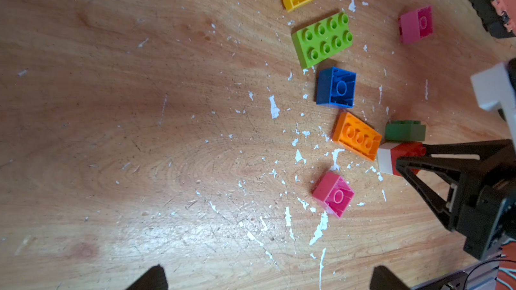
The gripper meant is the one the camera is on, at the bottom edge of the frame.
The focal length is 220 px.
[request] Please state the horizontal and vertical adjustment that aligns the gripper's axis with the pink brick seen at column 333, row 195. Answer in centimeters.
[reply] The gripper should go 6.8 centimetres to the right and 4.6 centimetres down.
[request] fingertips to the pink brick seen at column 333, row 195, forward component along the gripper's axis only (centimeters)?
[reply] Approximately 11.6 centimetres.
